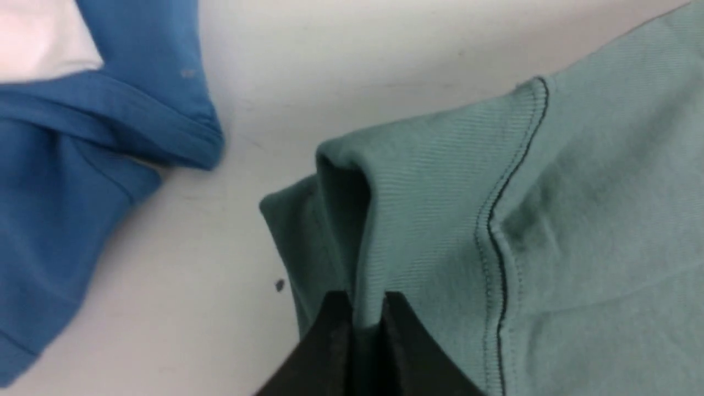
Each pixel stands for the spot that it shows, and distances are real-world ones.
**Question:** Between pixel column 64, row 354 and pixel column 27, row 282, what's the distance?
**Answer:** 3.8 centimetres

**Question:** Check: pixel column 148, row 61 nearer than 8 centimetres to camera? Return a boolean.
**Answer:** false

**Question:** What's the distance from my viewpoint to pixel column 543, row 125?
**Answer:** 17.0 centimetres

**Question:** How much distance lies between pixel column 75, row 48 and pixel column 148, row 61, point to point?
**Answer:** 2.1 centimetres

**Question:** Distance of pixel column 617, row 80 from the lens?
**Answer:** 17.5 centimetres

